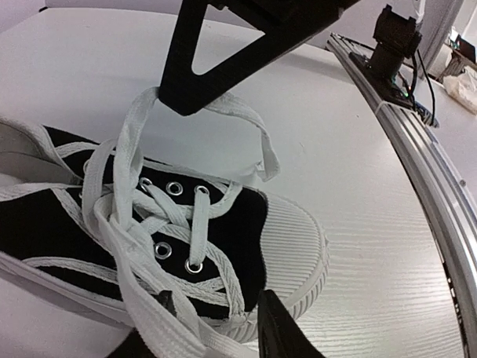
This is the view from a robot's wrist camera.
(1) how far do I still have to push forward to be even with the sneaker at pixel column 90, row 224
Solution: about 0.020 metres
(2) Is the sneaker at pixel column 90, row 224 found on the right side of the jaws from the camera's view?
Solution: no
